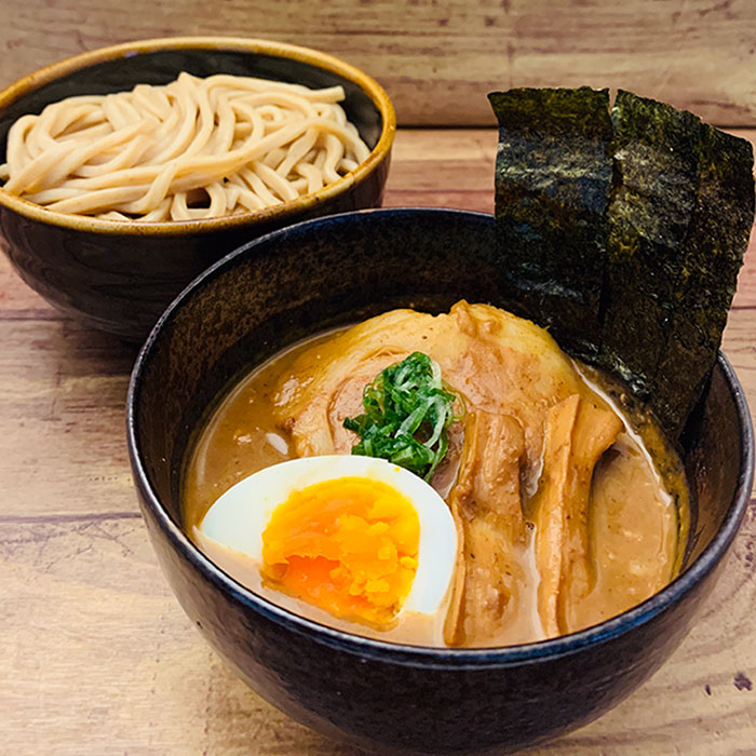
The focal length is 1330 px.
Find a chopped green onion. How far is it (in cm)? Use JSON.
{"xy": [406, 416], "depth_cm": 32.7}
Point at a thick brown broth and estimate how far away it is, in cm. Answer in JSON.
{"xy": [610, 515], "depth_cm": 32.7}
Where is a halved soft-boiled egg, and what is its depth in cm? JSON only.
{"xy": [340, 544], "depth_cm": 30.0}
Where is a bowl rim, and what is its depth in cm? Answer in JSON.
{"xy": [429, 652], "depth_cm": 25.1}
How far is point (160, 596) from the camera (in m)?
0.34
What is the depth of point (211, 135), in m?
0.42
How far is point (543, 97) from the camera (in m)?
0.34
